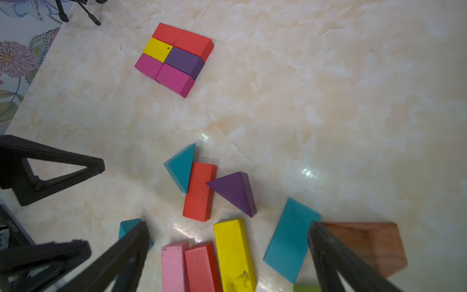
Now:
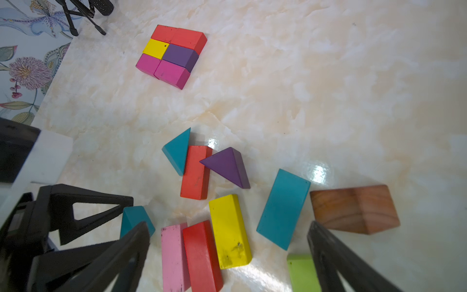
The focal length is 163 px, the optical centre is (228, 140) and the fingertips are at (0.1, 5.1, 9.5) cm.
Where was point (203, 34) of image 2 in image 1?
[211, 40]
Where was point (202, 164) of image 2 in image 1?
[208, 186]
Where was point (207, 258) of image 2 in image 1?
[211, 285]
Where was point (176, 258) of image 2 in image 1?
[178, 281]
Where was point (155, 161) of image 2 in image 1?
[155, 173]
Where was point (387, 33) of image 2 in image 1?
[404, 64]
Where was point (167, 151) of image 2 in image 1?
[169, 166]
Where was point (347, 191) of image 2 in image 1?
[360, 231]
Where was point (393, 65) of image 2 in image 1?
[409, 99]
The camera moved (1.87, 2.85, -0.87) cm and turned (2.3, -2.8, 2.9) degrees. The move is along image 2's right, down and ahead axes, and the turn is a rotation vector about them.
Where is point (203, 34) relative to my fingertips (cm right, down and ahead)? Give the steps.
Match in image 1: (211, 40)
Lens distortion: small, but non-square pixels can throw off triangulation
Depth ≈ 25.9 cm
Right of the camera ≈ -3.8 cm
Down from the camera ≈ -15.5 cm
From the fingertips = (right, down, depth) - fingertips = (-3.8, -15.5, 25.9) - (0.1, 5.1, 9.5) = (-3.9, -20.6, 16.4) cm
Is that point where the fingertips would close? no
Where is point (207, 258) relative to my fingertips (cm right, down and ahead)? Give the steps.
Match in image 1: (211, 285)
Lens distortion: small
Without the rotation = (211, 285) rotated by (-2.3, 2.8, -2.9) degrees = (226, 297)
Disparity in y = 297 - 258 = 39 px
Pixels from centre = 297 - 140 = 157 px
Depth = (focal length × move down - pixels from centre × move ahead) / disparity = (163 × 2.85 - 157 × (-0.87)) / 39 = (464.55 - (-136.59)) / 39 = 601.14 / 39 = 15.4 cm
Right of the camera ≈ -1.9 cm
Down from the camera ≈ 10.4 cm
From the fingertips = (right, down, depth) - fingertips = (-1.9, 10.4, 15.4) - (0.1, 5.1, 9.5) = (-2.0, 5.3, 5.9) cm
Is that point where the fingertips would close? no
